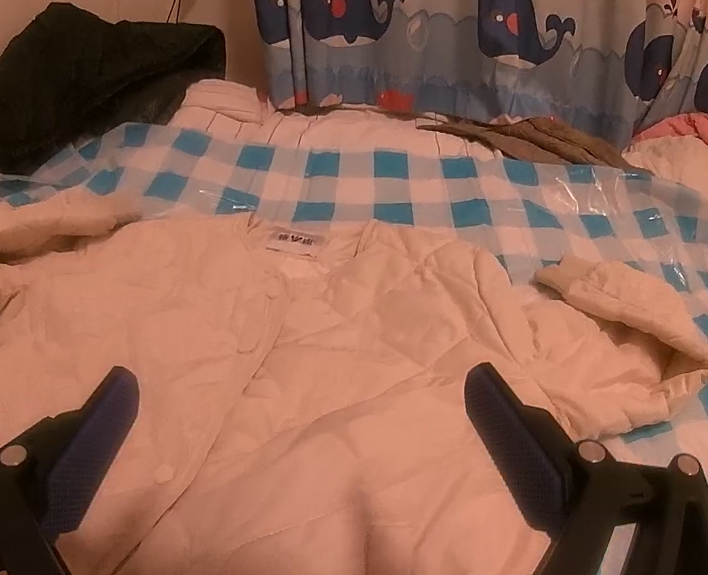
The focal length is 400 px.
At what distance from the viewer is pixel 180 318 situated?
29.4 cm

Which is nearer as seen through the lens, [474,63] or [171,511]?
[171,511]

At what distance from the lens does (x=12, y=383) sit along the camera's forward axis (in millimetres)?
202

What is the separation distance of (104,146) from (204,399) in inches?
19.71

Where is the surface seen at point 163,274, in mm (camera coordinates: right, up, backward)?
(-174, 11, -340)

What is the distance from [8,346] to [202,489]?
0.196 metres

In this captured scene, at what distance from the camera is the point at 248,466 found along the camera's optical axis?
0.200m

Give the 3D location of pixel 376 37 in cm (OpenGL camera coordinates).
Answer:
(6.2, 51.9, -72.4)

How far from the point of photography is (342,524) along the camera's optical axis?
0.579 feet

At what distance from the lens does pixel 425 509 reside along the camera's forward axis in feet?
0.616

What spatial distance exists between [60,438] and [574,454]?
11.2 cm

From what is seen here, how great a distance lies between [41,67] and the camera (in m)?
0.445

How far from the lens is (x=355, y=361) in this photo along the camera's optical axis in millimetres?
279

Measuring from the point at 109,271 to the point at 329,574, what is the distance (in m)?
0.312

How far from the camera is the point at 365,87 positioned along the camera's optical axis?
788mm

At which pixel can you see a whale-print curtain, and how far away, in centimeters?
(429,19), 67.4 centimeters

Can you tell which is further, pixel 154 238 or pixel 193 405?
pixel 154 238

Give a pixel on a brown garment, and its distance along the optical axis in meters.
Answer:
(546,136), 0.620 meters

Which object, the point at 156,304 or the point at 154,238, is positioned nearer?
the point at 156,304
